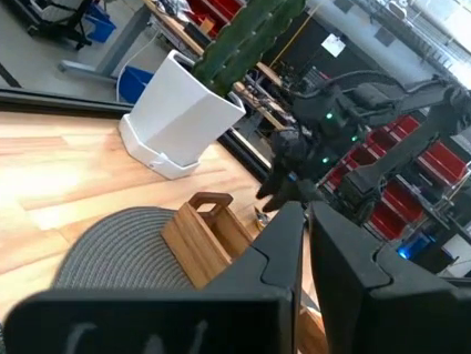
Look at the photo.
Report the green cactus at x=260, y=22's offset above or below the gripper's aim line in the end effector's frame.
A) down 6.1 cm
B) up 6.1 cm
B) up 6.1 cm
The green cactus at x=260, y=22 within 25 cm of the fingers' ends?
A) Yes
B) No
B) No
